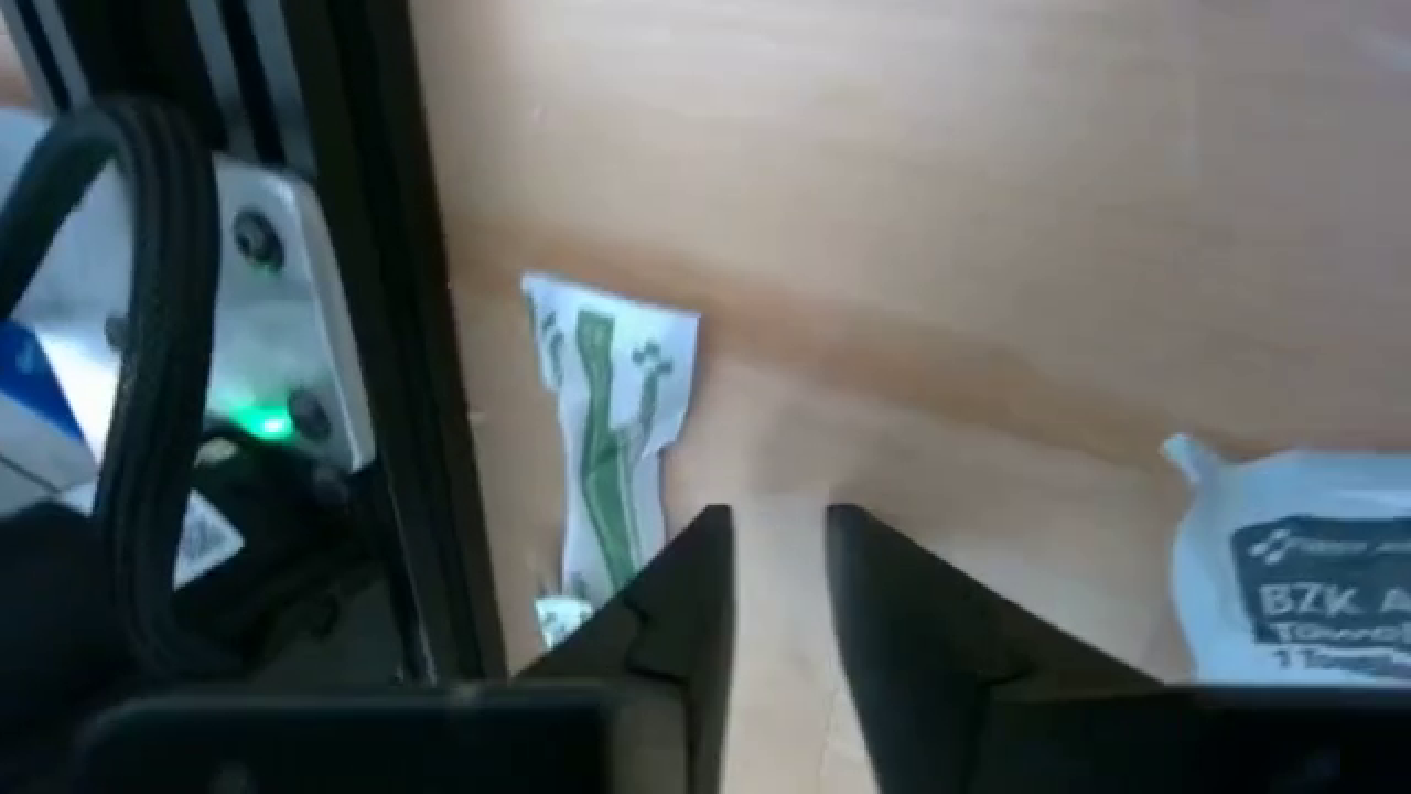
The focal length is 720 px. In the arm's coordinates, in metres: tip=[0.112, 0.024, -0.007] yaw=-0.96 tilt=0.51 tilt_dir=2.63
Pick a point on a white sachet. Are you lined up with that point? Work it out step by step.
White sachet: at (1301, 567)
Going straight down, the gripper lands at: (789, 511)
Gap right in the image ≈ 0.062 m
Gap up in the image ≈ 0.017 m (measured parallel to the ground, though from here the point appears below the landing spot)
Image right, in the arm's axes = (cos(yaw), sin(yaw)) = (cos(-0.96), sin(-0.96)) = (0.574, -0.819)
Image up, in the arm's axes = (-sin(yaw), cos(yaw)) = (0.819, 0.574)
Move = gap right × image right + gap up × image up = 0.062 × (0.574, -0.819) + 0.017 × (0.819, 0.574) = (0.050, -0.041) m
Target = tip + move = (0.112, 0.024) + (0.050, -0.041) = (0.162, -0.017) m
Distance to move = √(0.050² + (-0.041)²) = 0.065 m
Lined up (within 0.02 m)? 0.065 ≥ 0.02, so no
